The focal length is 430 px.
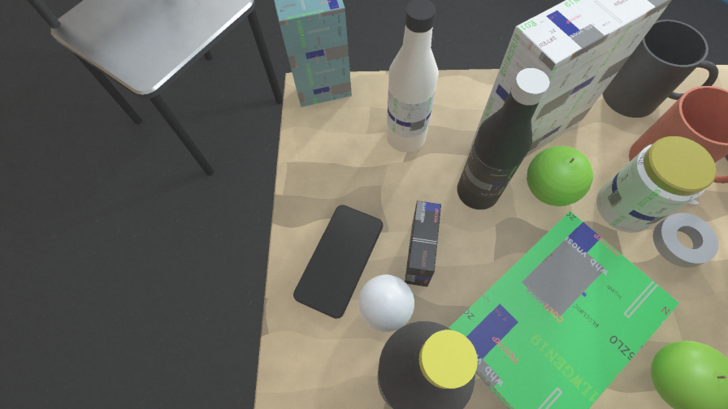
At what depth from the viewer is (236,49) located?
1756 mm

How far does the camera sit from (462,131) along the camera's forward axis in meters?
0.647

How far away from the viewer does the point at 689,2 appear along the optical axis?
1803 millimetres

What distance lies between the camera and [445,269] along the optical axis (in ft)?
1.839

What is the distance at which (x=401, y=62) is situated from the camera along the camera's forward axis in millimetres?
491

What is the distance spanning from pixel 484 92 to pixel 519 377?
0.419 meters

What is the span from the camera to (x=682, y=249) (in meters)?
0.544

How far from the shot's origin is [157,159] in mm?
1550

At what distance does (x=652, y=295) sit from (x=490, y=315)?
0.654ft

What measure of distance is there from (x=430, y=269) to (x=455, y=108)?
29.4cm

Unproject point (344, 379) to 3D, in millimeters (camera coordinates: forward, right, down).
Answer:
(509, -24, 208)

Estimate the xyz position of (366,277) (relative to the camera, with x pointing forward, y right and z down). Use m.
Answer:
(0.559, 0.004, 0.095)

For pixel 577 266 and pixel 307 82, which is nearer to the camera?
pixel 577 266

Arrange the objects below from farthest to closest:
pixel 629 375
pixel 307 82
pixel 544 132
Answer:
1. pixel 307 82
2. pixel 544 132
3. pixel 629 375

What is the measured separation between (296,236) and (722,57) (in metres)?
1.956

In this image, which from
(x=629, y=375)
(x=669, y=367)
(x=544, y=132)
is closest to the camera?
(x=669, y=367)

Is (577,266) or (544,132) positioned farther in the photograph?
(544,132)

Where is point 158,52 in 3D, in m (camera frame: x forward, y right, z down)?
(1.151, -0.552, -0.410)

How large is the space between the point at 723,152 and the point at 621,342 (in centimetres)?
25.9

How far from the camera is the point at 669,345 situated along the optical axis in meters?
0.478

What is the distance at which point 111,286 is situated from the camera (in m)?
1.360

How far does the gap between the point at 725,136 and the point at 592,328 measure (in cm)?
30.9

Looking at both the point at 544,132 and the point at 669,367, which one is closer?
the point at 669,367
